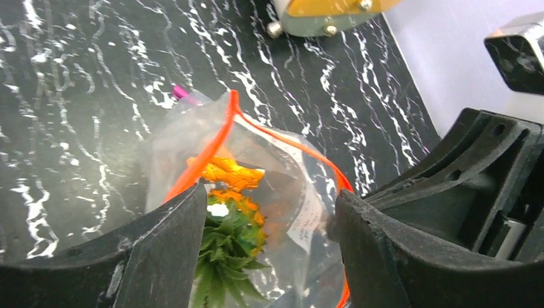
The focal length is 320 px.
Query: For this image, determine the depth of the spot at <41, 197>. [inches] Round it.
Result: 14 in
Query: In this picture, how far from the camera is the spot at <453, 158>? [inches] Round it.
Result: 8 in
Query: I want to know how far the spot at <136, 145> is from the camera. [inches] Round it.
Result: 16 in
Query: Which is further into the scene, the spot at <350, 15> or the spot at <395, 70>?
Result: The spot at <395, 70>
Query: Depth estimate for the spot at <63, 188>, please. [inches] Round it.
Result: 14 in
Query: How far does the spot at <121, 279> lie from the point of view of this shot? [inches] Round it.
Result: 3 in
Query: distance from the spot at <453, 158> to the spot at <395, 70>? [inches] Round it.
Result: 21 in
